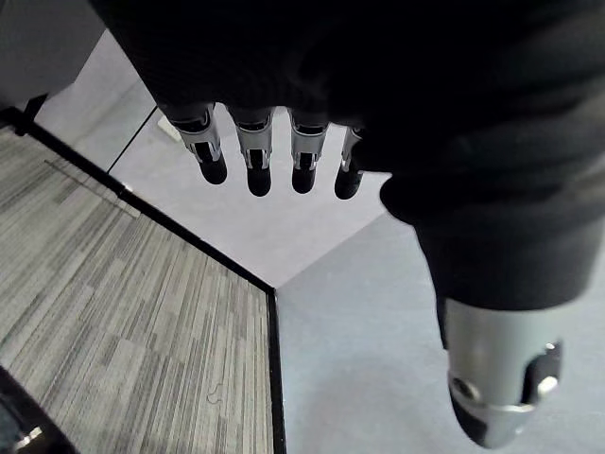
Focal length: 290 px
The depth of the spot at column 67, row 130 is 87.4 cm.
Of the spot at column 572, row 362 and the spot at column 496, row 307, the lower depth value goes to the spot at column 496, row 307.
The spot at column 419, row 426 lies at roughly 70.4 cm from the camera.
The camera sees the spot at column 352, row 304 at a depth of 107.7 cm.
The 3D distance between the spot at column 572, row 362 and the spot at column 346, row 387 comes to 56.6 cm.
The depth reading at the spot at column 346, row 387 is 89.0 cm.
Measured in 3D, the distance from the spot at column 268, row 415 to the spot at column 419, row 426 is 45.6 cm.
